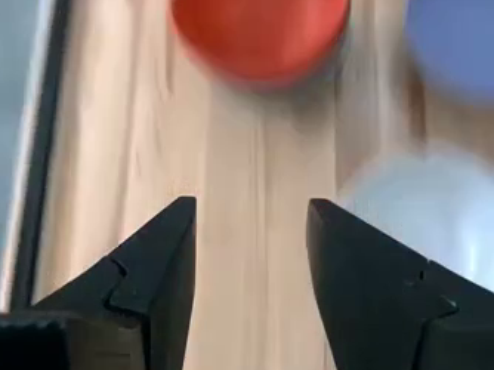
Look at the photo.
(1) Can you tell me the distance from the gripper's fingers to the white bowl near (435, 196)?
Solution: 381 mm
